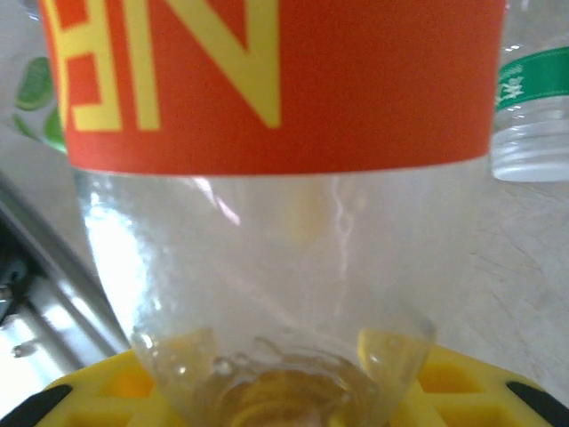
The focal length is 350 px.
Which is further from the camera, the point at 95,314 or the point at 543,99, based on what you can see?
the point at 95,314

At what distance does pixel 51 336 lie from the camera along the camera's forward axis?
27.9 centimetres

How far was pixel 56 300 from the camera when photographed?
0.28m

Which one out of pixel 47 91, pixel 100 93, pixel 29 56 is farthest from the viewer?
pixel 29 56

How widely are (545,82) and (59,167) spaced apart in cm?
32.4

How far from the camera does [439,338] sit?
0.18 meters

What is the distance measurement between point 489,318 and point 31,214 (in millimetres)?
344

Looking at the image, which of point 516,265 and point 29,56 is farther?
point 29,56

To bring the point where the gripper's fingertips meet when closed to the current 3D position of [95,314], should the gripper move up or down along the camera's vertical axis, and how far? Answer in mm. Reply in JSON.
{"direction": "down", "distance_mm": 41}

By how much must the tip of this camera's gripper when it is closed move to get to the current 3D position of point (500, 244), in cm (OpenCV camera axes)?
(11.0, -2.0, 8.2)

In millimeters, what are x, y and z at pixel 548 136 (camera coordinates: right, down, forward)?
(106, -31, 137)

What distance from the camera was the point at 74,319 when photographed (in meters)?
0.27

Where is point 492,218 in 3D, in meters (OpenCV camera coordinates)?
(0.108, 0.002, 0.177)

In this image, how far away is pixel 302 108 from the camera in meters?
0.05

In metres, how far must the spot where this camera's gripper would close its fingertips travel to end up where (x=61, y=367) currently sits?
0.26

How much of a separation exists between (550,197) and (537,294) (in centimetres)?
4.7

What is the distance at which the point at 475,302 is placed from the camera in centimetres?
17.8

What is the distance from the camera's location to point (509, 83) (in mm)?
144

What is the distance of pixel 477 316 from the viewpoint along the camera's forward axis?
177 mm

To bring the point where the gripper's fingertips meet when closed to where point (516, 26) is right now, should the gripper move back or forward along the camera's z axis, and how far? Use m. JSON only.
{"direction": "forward", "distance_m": 0.086}

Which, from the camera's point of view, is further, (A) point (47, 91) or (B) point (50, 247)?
(B) point (50, 247)

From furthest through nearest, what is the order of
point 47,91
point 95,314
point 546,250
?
point 95,314 > point 47,91 > point 546,250

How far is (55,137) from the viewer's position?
0.21 m

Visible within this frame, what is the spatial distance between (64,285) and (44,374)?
7.4 centimetres

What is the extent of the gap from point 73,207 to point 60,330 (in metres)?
0.10

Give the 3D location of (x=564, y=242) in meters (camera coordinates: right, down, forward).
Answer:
(0.137, 0.013, 0.166)

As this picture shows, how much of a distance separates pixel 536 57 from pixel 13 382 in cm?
41.0
